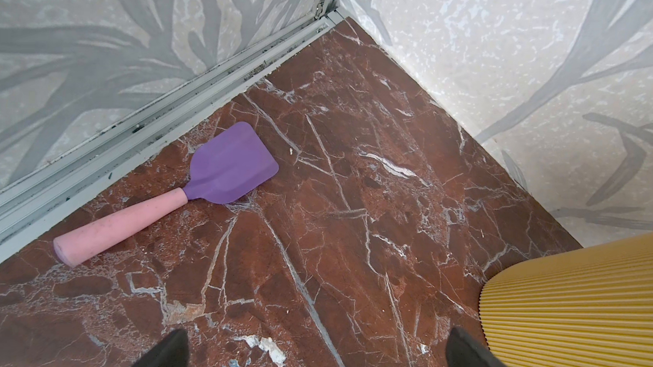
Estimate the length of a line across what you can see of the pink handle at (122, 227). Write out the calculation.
True size ≈ 2.3 cm
Edge pixels: (115, 212), (127, 237)
Apparent size = sqrt((127 - 115)^2 + (237 - 212)^2) = 28 px
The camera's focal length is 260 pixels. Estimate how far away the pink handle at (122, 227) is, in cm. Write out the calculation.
Depth = focal length * true size / apparent size = 260 * 2.3 / 28 = 21.4 cm
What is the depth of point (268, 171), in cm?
29.2
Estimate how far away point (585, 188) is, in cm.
45.8
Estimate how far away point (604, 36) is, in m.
0.339
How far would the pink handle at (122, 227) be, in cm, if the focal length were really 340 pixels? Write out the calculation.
Depth = focal length * true size / apparent size = 340 * 2.3 / 28 = 27.9 cm
